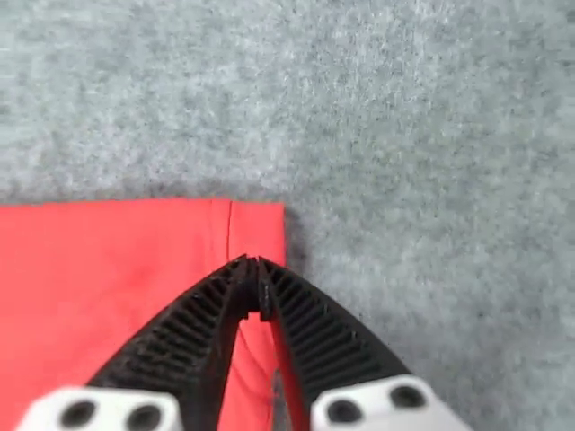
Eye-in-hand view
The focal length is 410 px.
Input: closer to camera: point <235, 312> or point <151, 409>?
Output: point <151, 409>
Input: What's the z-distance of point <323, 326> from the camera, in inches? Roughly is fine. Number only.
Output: 4
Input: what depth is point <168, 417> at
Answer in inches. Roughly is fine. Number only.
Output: 3
